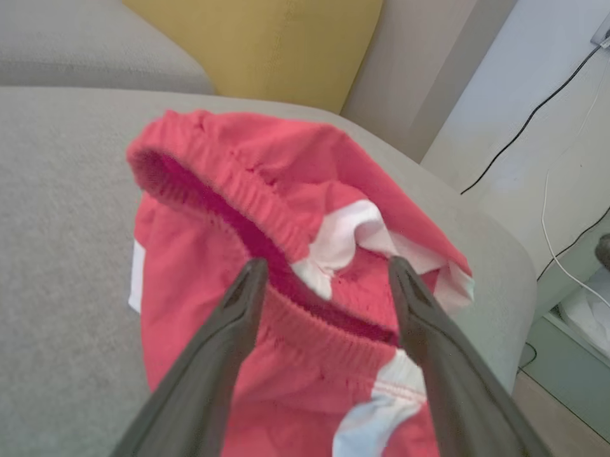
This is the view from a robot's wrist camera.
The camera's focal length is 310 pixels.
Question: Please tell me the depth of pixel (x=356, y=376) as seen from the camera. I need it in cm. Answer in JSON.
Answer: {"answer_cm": 12.1}

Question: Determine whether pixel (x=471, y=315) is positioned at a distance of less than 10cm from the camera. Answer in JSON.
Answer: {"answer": false}

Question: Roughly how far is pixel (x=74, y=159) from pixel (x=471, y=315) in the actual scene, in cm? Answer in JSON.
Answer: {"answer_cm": 33.8}

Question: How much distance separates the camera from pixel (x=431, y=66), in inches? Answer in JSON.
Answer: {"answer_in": 28.2}

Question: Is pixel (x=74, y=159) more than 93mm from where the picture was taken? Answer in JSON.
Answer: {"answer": true}

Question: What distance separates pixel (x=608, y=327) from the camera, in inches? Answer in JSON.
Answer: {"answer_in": 26.5}

